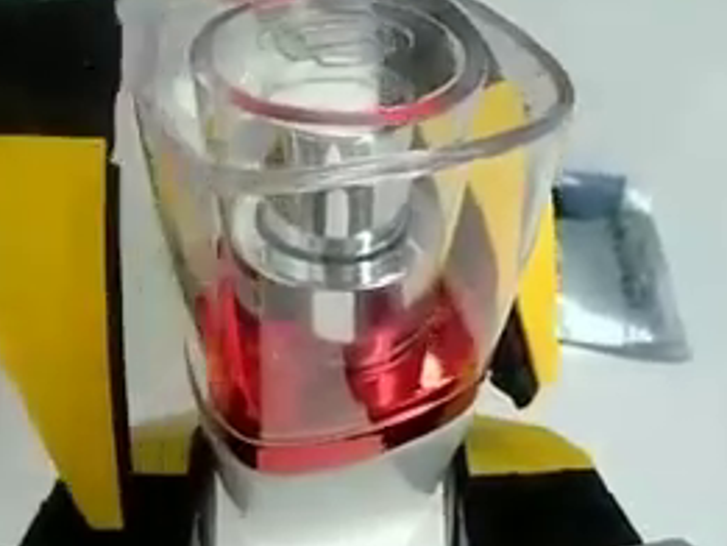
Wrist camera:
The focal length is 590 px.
### Point (x=530, y=346) or point (x=622, y=416), which one's closer?
point (x=530, y=346)

### Say which is nearer to the lens: point (x=59, y=363) or point (x=725, y=461).
point (x=59, y=363)

### distance point (x=622, y=416) and point (x=90, y=483)
Write numbers in words.
twenty centimetres

### Tell me the distance between the camera and point (x=90, y=483). Write numbers in words.
seven centimetres

### What's the camera's distance to point (x=667, y=218)? Write numbers in words.
twenty-nine centimetres

